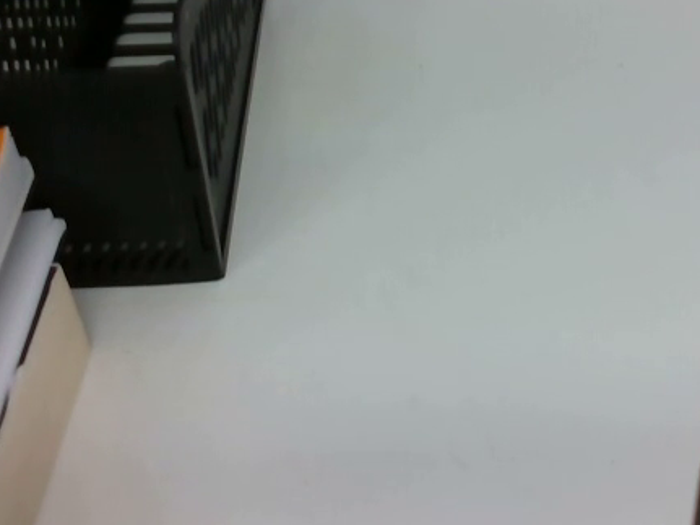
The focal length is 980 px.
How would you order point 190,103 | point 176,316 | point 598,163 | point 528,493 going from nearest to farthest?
1. point 528,493
2. point 190,103
3. point 176,316
4. point 598,163

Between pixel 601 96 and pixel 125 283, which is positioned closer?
pixel 125 283

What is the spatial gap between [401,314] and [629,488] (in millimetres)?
103

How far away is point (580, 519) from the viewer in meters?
0.291

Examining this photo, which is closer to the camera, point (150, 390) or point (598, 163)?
point (150, 390)

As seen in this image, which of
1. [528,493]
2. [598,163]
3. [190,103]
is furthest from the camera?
[598,163]

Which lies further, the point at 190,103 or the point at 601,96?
the point at 601,96

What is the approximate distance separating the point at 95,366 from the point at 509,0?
322mm

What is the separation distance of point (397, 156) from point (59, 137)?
15.8 centimetres

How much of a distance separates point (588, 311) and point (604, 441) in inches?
2.35

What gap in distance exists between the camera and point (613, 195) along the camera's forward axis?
0.407 meters

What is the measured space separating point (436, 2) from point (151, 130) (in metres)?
0.263

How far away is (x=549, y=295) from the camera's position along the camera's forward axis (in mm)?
365

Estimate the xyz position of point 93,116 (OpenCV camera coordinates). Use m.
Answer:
(-0.085, -0.048, 0.330)

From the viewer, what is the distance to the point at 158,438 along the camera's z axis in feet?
1.064

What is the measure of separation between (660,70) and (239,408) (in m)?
0.281

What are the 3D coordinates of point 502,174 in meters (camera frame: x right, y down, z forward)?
(0.066, -0.038, 0.424)

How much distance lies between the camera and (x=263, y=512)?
29.9cm

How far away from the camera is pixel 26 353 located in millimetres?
306

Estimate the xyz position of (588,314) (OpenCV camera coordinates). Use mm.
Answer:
(87, 19, 355)

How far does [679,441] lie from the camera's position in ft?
1.018

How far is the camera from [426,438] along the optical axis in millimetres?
317

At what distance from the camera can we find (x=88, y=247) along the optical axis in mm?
369
